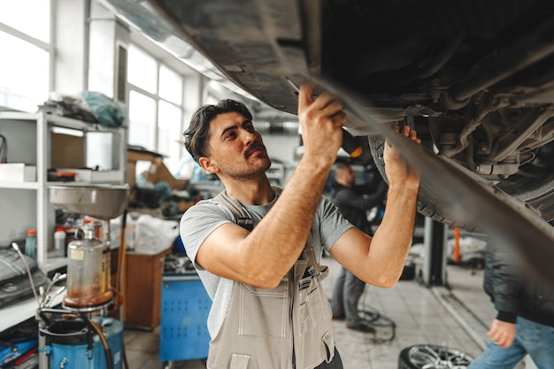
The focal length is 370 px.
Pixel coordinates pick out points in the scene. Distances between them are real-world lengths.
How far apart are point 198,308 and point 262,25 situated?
2123 mm

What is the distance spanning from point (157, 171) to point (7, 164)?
1927 mm

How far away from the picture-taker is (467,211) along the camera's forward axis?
45 cm

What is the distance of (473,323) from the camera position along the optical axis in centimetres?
299

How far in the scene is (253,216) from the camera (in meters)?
1.10

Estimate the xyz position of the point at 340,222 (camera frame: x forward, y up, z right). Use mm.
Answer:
(1143, -119, 198)

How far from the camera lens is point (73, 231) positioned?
2.46 metres

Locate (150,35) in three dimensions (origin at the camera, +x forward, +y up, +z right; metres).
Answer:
(0.66, 0.27, -0.23)

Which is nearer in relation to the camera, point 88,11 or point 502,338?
point 502,338

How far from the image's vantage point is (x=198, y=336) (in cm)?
231

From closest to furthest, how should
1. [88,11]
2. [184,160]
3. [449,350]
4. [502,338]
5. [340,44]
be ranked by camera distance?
[340,44], [502,338], [449,350], [88,11], [184,160]

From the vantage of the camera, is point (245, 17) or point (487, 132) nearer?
point (245, 17)

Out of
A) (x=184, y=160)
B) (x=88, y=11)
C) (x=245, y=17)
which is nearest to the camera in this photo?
(x=245, y=17)

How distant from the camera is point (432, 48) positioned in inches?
29.4

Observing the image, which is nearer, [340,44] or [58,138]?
[340,44]

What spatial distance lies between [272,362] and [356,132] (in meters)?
0.63

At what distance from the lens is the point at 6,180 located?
2010 mm

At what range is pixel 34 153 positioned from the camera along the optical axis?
7.99 feet

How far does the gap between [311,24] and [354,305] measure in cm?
279

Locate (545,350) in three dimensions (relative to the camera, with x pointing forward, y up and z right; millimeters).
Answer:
(1518, -691, 1115)

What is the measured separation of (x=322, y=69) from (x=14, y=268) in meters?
1.99

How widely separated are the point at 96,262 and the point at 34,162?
0.98m

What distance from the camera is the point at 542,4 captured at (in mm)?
552
